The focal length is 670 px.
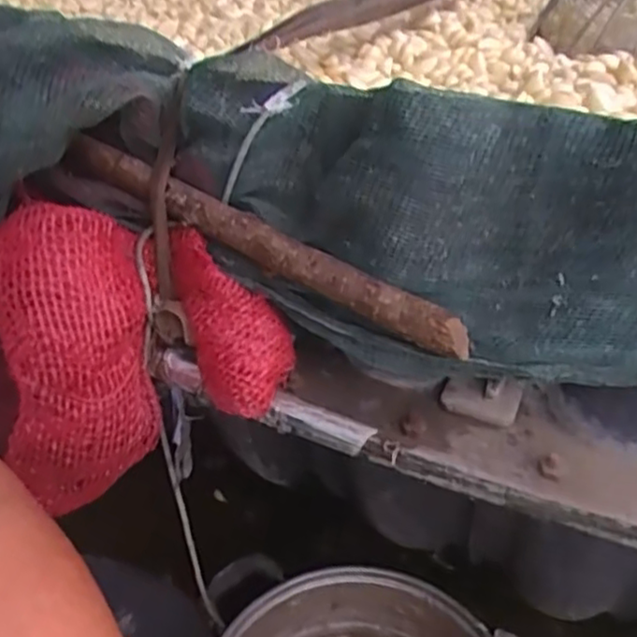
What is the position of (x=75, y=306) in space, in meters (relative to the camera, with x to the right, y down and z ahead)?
(-0.140, -0.007, 0.389)

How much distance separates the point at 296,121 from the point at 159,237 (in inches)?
4.52

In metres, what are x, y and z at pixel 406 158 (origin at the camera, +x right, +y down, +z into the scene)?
(0.047, -0.086, 0.360)

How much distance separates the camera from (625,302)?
0.332 m

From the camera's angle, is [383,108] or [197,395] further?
[197,395]

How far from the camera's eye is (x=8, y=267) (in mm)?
392

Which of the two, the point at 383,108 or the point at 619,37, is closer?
the point at 383,108

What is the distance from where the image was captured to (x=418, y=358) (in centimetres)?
38.7

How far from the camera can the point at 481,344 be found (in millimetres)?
370

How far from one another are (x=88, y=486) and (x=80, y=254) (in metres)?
0.152

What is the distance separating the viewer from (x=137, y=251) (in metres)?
0.441

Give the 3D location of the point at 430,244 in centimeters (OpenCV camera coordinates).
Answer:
(6.3, -4.2, 37.8)

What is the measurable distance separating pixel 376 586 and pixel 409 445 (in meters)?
0.348

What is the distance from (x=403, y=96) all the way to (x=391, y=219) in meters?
0.066

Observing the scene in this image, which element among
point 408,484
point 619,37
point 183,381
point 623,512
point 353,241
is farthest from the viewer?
point 619,37

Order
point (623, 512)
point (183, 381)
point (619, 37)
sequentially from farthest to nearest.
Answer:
point (619, 37) → point (183, 381) → point (623, 512)

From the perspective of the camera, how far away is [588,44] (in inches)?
28.91

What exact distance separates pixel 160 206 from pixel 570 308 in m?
0.253

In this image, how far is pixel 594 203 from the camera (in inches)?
13.39

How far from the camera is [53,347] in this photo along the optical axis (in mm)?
378

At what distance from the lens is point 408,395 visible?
427mm

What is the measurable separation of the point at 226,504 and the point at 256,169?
25.68 inches

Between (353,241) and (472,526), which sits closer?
(353,241)
